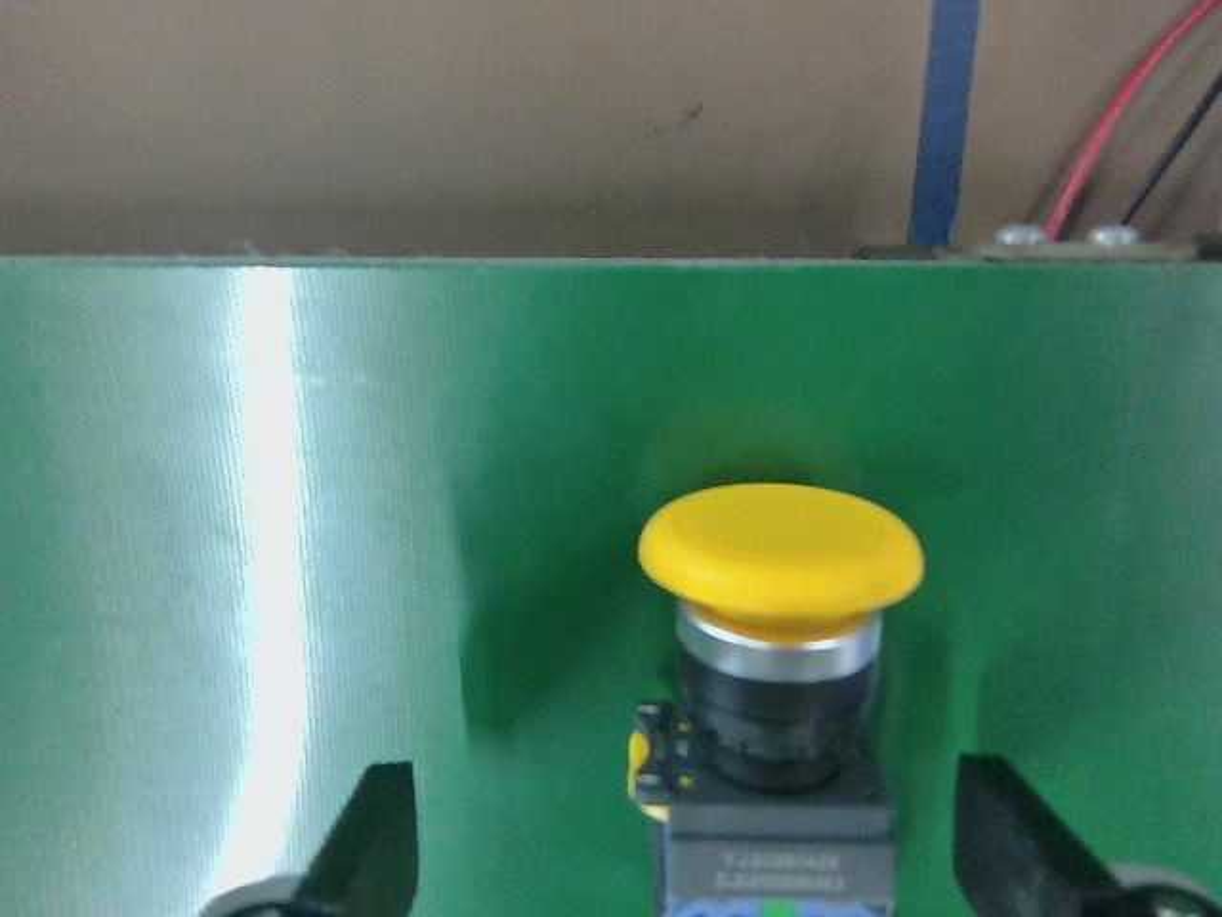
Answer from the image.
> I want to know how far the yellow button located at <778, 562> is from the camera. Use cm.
12.5 cm.
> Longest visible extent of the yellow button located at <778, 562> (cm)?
4.1 cm.
